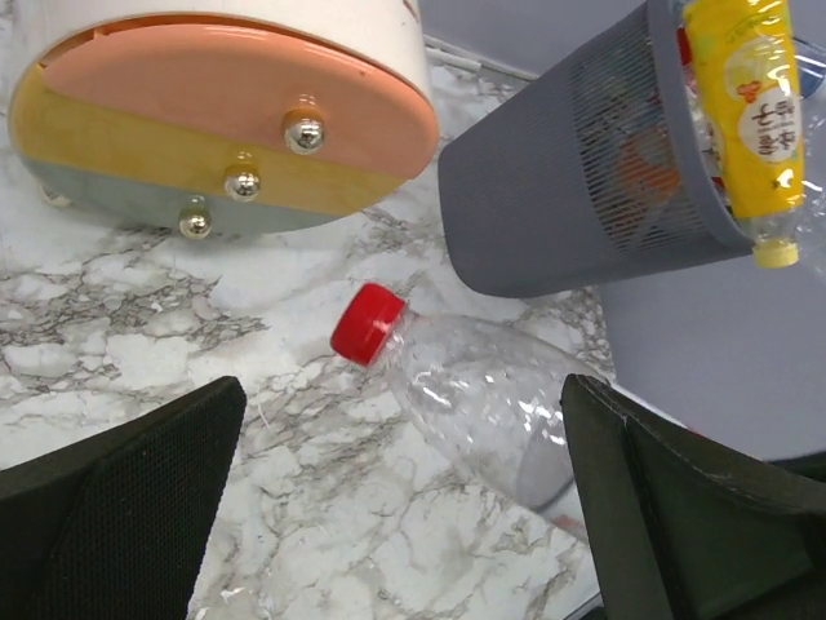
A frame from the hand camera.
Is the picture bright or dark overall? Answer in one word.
Bright
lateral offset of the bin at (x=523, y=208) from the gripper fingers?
For the bin at (x=523, y=208): 105 mm right.
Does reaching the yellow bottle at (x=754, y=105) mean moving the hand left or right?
Right, as far as I can tell.
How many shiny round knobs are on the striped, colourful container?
Three knobs
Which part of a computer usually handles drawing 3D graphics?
The graphics card (GPU)
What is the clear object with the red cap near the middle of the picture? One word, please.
Bottle
